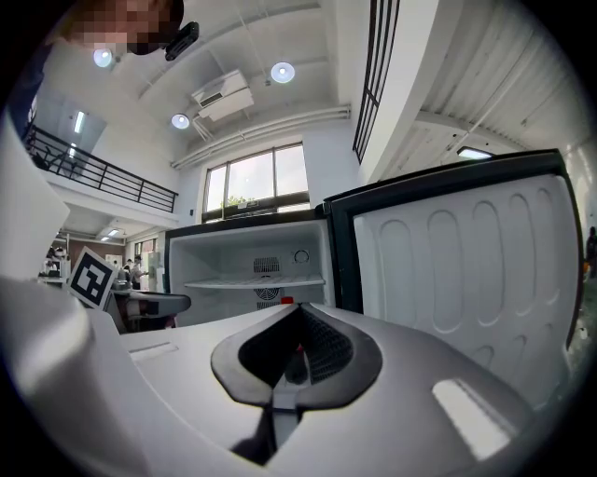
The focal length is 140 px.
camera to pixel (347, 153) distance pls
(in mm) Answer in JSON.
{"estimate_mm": 3148}
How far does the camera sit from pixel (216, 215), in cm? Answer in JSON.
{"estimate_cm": 402.1}
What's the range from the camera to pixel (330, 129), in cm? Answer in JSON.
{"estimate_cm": 332.1}
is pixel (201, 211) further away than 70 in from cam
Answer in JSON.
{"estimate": true}
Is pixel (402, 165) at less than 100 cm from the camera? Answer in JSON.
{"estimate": false}
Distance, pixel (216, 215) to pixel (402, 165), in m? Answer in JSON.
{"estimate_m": 4.948}
